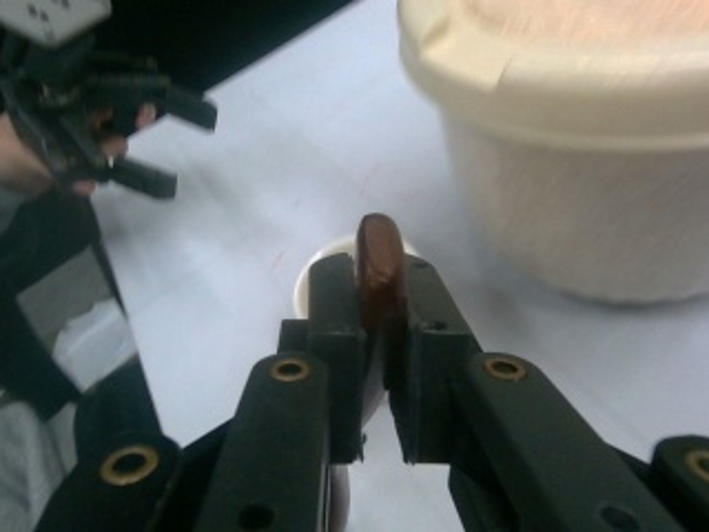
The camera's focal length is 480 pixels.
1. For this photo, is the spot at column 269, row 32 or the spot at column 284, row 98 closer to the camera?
the spot at column 284, row 98
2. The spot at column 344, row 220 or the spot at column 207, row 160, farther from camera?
the spot at column 207, row 160
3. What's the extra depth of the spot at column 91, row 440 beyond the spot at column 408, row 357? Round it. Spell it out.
thirty-one centimetres
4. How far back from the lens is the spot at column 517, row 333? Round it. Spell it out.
twenty-six centimetres
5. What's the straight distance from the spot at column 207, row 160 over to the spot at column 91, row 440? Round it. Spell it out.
twenty-seven centimetres
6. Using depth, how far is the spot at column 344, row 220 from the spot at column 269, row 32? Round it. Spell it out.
ninety-three centimetres
